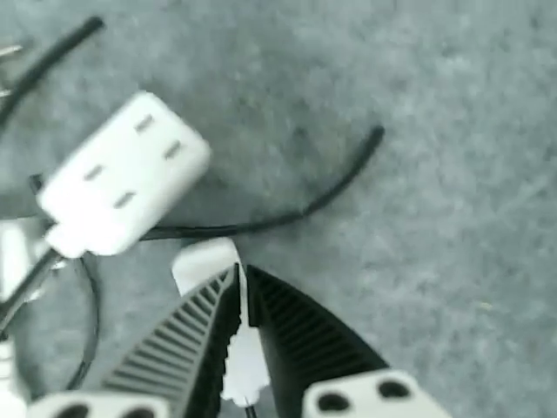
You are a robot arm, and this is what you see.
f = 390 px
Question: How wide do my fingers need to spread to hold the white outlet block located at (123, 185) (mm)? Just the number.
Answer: 30

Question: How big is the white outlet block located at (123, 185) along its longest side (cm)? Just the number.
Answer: 5.3

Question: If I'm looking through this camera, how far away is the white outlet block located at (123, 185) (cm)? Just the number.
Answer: 11.3

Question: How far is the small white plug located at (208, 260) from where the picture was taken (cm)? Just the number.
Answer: 12.9

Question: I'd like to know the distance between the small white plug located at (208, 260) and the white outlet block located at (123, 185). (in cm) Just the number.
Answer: 3.6

